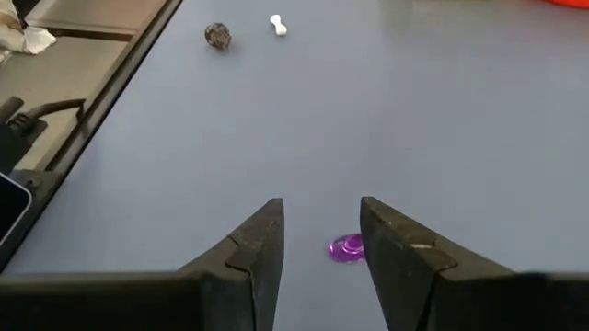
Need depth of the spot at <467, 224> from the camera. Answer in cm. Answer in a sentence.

The spot at <467, 224> appears at a camera distance of 16.7 cm.

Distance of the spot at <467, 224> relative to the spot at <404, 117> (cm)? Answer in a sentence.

A straight line from the spot at <404, 117> to the spot at <467, 224> would be 8.4 cm long.

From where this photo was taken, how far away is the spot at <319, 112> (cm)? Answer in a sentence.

The z-distance from the camera to the spot at <319, 112> is 21.5 cm.

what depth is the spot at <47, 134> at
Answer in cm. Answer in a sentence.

The camera is separated from the spot at <47, 134> by 19.8 cm.

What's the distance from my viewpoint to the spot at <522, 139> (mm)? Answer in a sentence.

The depth of the spot at <522, 139> is 202 mm.

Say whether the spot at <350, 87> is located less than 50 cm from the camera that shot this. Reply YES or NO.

YES

